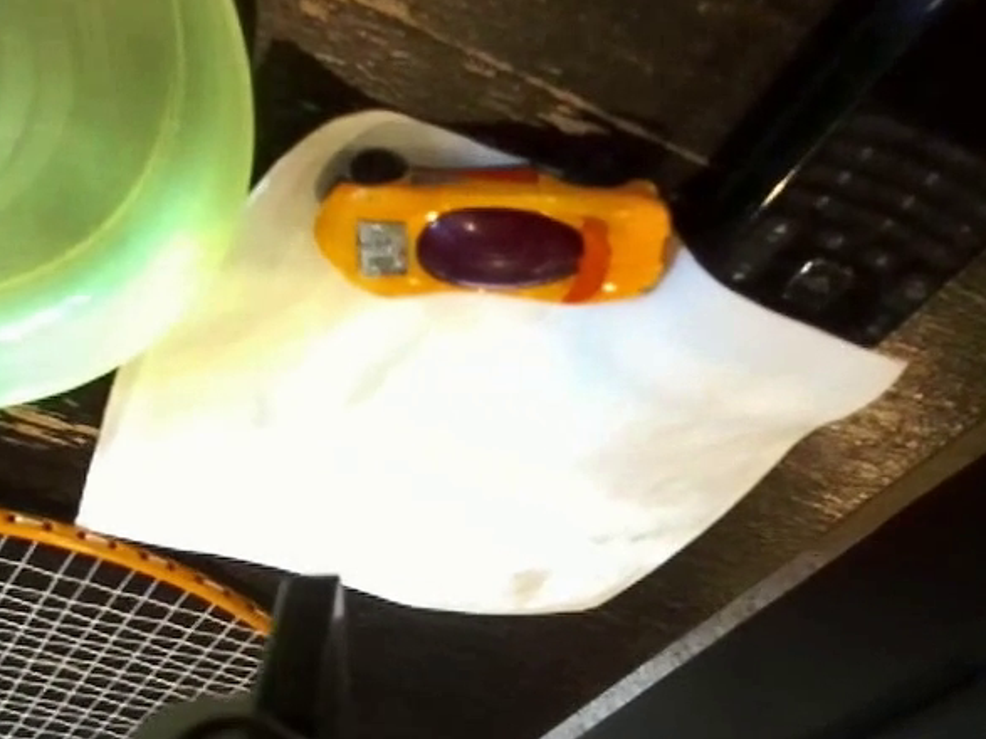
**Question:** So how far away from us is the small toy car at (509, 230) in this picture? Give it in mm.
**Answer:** 254 mm or so.

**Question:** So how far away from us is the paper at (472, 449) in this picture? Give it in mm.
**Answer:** 318 mm or so.

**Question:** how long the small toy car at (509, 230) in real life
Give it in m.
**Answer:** Roughly 0.075 m at its longest.

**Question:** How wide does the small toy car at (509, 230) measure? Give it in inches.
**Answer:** Looks like 1.0 in.

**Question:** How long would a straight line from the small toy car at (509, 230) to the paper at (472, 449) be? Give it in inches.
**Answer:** Roughly 3.1 in.

